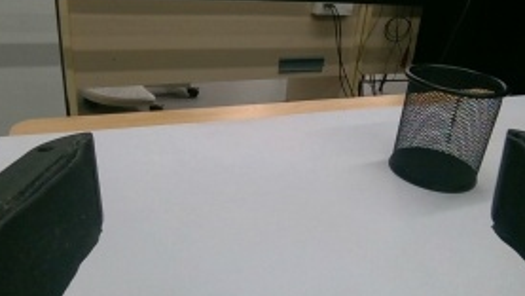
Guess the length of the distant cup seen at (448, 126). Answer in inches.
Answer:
~5.0 in
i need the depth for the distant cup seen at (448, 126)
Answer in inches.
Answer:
~13.9 in
